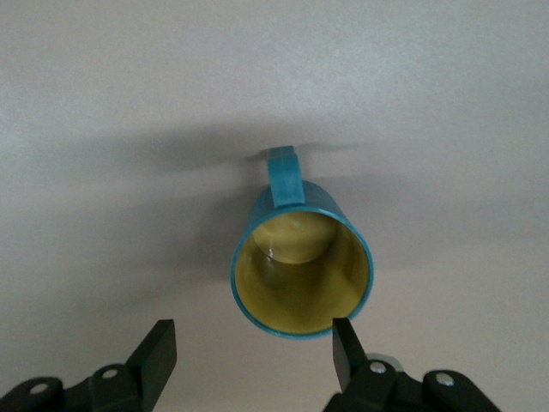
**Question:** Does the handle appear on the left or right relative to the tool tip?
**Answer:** right

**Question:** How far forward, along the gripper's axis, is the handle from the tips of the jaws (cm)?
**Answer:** 5.3

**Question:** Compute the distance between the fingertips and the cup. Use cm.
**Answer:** 11.9

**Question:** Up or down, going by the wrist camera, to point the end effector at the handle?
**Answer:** up

